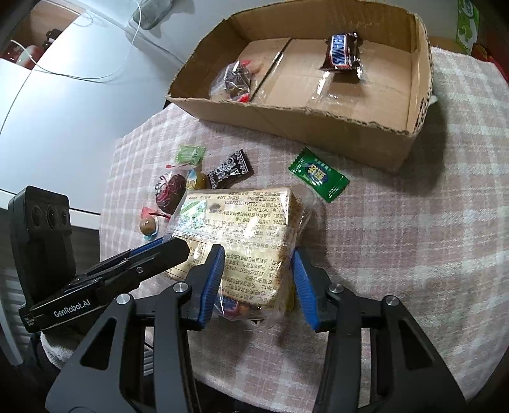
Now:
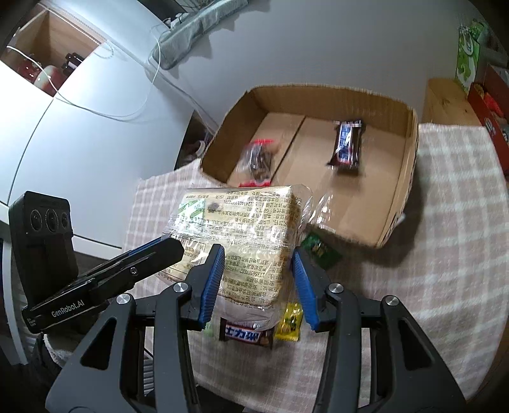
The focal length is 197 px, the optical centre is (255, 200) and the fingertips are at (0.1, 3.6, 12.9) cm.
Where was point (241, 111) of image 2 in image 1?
[218, 39]
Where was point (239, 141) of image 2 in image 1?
[215, 67]
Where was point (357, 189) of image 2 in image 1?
[361, 95]
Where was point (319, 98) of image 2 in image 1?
[305, 15]
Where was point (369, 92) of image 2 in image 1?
[361, 0]
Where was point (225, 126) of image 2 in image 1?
[198, 52]
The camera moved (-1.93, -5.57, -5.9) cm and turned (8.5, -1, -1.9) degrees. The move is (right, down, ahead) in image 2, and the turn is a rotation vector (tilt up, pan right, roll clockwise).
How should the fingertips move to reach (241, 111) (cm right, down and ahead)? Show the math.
In image 1: (218, 39)
Lens distortion: too large to triangulate
Depth: about 29.9 cm
Right of the camera: about -2.2 cm
Down from the camera: about -14.6 cm
From the fingertips = (right, down, depth) - fingertips = (-2.2, -14.6, 29.9) - (0.1, 3.6, 12.9) = (-2.3, -18.2, 17.0) cm
Between the fingers? no
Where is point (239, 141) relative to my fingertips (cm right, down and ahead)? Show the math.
In image 1: (215, 67)
Lens distortion: too large to triangulate
Depth: about 31.2 cm
Right of the camera: about -2.7 cm
Down from the camera: about -9.8 cm
From the fingertips = (right, down, depth) - fingertips = (-2.7, -9.8, 31.2) - (0.1, 3.6, 12.9) = (-2.8, -13.4, 18.3) cm
Between the fingers? no
